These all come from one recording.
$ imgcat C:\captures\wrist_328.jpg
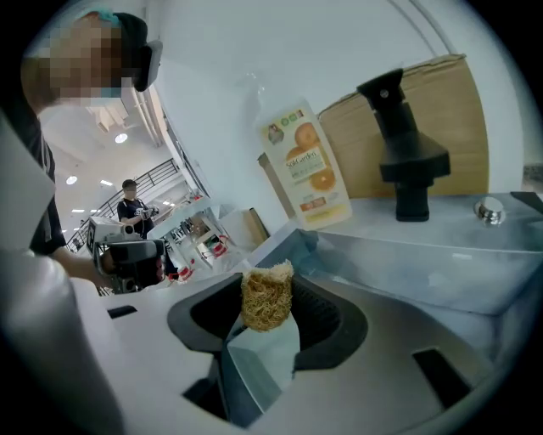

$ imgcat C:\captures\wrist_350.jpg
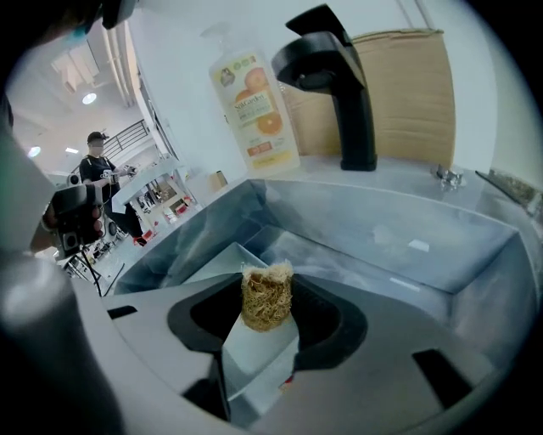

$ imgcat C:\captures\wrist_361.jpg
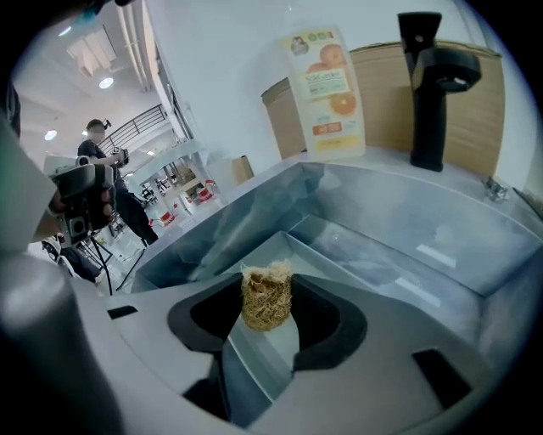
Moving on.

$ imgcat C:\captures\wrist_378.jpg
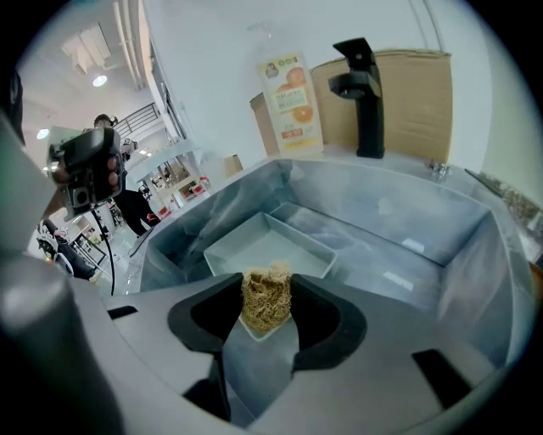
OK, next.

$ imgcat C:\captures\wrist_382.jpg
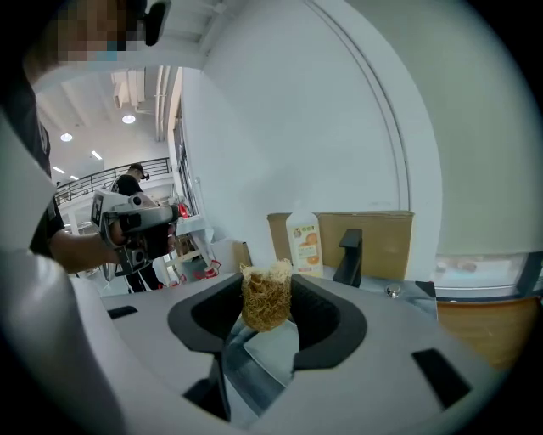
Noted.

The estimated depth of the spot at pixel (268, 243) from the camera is seventy-eight centimetres.
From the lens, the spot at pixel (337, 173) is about forty centimetres away.
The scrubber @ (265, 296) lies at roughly ten centimetres from the camera.
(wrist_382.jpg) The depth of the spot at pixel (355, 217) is thirty-six centimetres.
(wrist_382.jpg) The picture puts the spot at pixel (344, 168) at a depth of thirty-eight centimetres.
